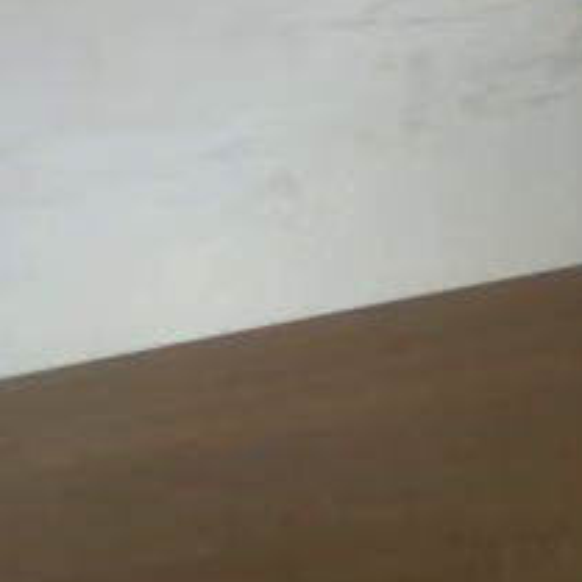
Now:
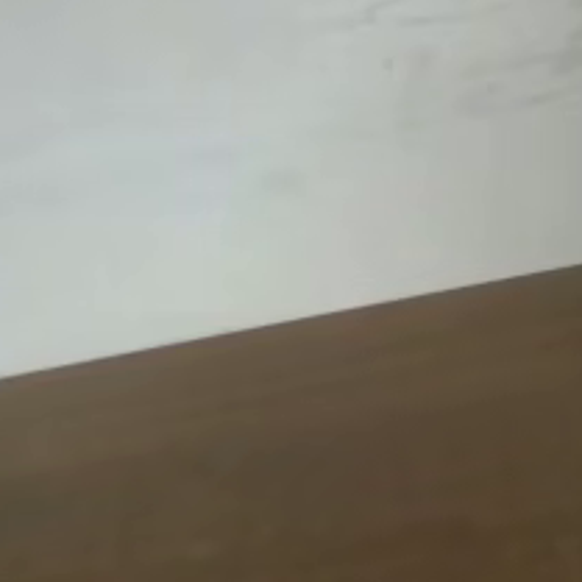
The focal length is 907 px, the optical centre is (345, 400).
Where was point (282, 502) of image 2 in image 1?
[281, 503]
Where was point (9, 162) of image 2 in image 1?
[7, 162]
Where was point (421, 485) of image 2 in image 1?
[420, 486]
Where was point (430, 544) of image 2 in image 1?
[429, 544]
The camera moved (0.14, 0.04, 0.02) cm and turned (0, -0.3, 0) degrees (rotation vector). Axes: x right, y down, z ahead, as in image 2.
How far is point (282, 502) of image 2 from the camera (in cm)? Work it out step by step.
Match in image 1: (281, 503)
Lens distortion: small
With the camera's turn undone = (281, 503) rotated by (0, 0.3, 0) degrees = (286, 503)
Parallax in x = 286 - 282 = 4 px, too small to triangulate
Depth by eye ≈ 44.8 cm
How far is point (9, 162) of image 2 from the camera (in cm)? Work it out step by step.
Match in image 1: (7, 162)
Lens distortion: small
With the camera's turn undone = (7, 162) rotated by (0, 0.3, 0) degrees = (12, 162)
Parallax in x = 12 - 9 = 3 px, too small to triangulate
Depth by eye ≈ 60.0 cm
